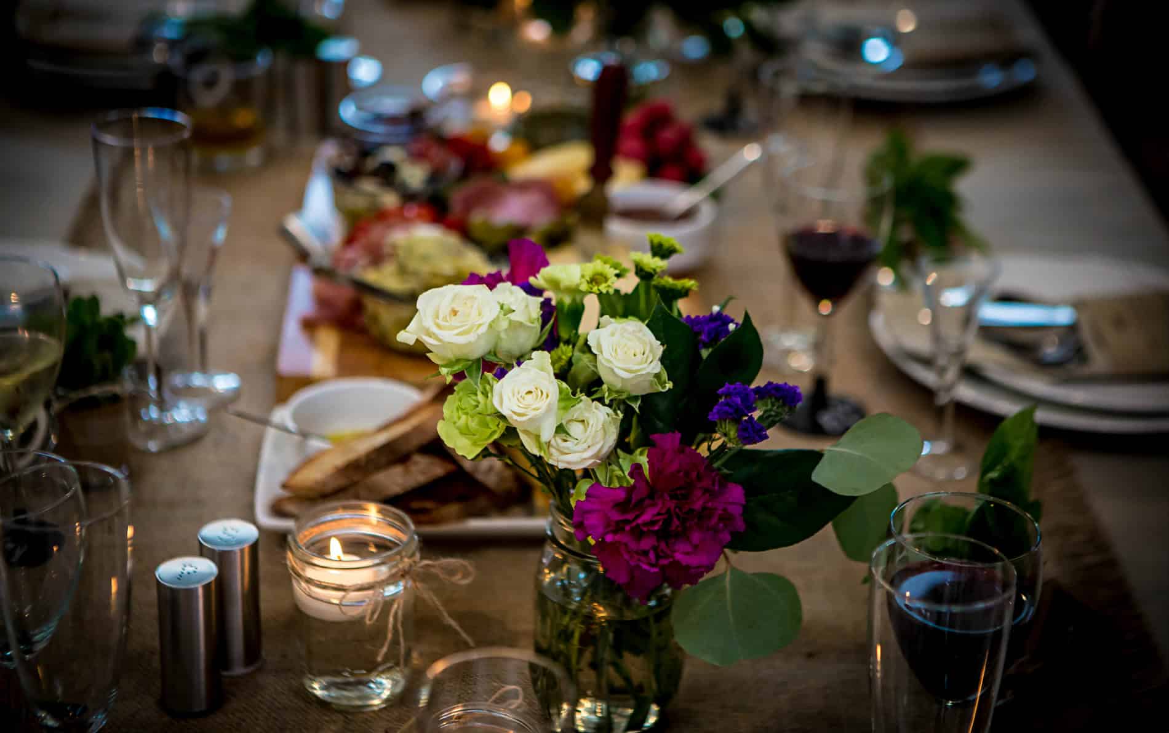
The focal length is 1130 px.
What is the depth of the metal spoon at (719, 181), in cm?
152.2
